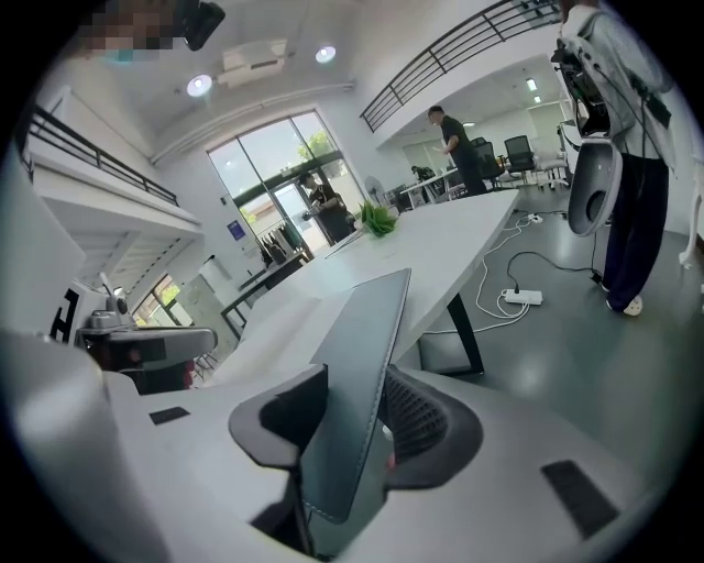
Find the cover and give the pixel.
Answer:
[374,320]

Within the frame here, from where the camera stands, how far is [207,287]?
10.087ft

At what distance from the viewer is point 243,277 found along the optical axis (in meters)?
3.656

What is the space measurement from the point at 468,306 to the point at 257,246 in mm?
4325

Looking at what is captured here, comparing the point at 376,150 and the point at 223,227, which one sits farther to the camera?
the point at 376,150

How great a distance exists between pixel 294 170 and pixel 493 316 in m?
5.185

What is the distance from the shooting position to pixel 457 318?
566mm

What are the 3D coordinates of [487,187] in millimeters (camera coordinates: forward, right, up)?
(2632, 2707, 1975)

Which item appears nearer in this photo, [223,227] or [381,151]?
[223,227]

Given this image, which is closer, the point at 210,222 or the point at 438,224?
the point at 438,224

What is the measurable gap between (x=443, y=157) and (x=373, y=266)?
25.059ft

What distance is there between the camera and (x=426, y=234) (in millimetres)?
315

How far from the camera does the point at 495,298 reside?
1000 millimetres

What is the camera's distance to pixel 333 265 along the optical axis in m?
0.469

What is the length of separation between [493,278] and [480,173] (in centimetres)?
166.1

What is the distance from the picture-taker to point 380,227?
18.71 inches

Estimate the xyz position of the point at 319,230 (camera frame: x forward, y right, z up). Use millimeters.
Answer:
(4508, -1046, 1480)

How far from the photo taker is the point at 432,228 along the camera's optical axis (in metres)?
0.327
